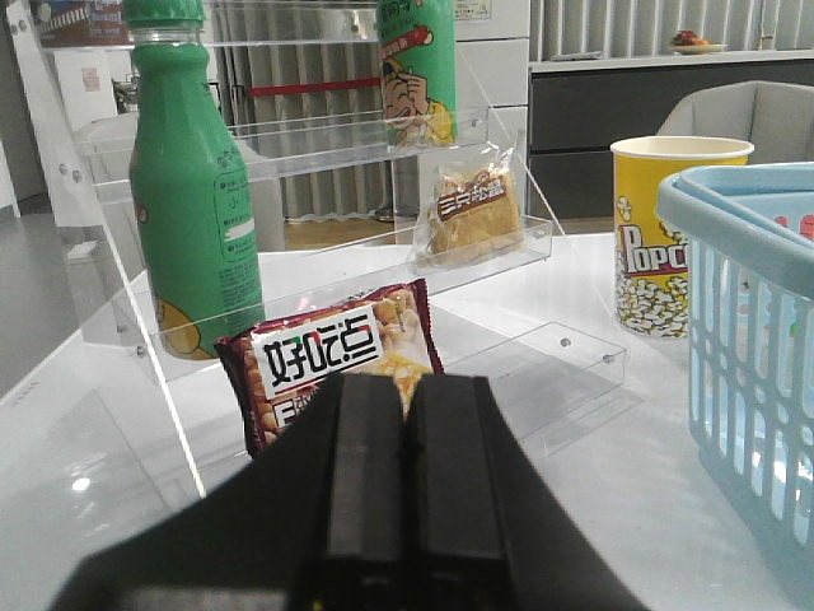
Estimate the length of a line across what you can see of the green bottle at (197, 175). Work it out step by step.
True size ≈ 6.5 cm
Endpoints: (130, 184), (247, 169)
Size in pixels = √((247 − 130)² + (184 − 169)²) = 118 px
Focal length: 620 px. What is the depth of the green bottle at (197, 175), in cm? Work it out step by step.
Depth = focal length × true size / size in pixels = 620 × 6.5 / 118 = 34.2 cm
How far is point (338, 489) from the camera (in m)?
0.081
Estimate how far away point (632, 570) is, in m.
0.340
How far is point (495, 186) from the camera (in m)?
0.499
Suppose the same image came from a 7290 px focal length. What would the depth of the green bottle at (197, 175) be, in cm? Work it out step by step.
Depth = focal length × true size / size in pixels = 7290 × 6.5 / 118 = 401.6 cm
